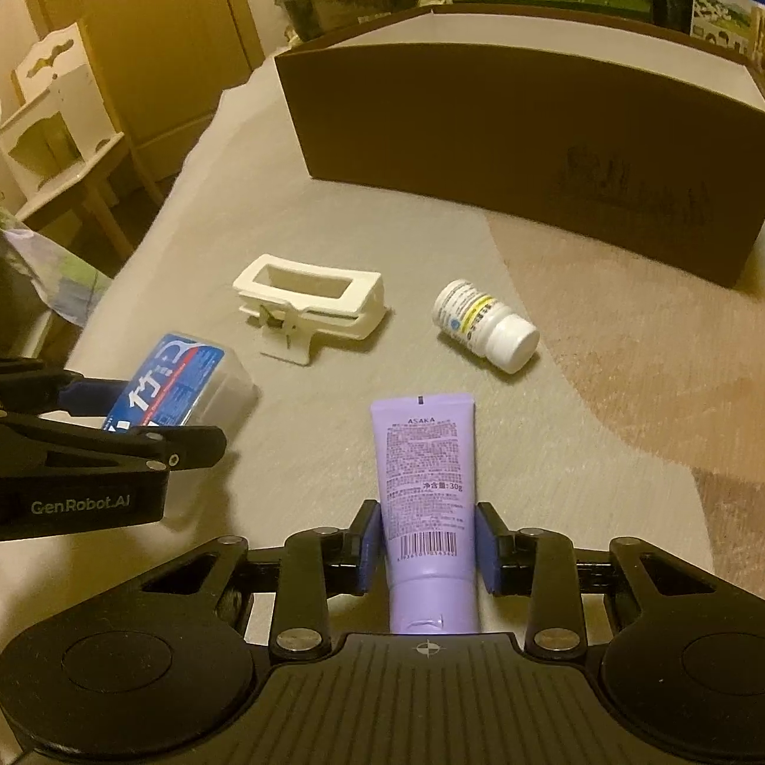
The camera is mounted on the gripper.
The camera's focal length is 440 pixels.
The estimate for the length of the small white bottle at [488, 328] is 2 in.
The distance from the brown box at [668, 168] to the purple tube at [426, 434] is 8 in.
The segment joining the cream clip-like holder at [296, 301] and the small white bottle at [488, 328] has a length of 4 in.
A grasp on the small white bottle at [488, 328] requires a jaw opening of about 1 in.
